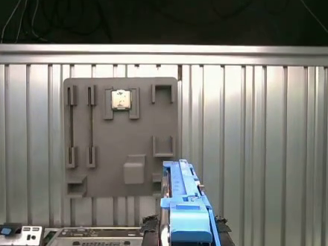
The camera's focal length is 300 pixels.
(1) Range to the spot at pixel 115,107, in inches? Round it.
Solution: around 21 in
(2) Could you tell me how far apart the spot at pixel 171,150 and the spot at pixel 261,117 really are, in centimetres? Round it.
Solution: around 18 cm
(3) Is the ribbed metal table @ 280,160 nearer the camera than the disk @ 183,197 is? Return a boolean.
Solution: false
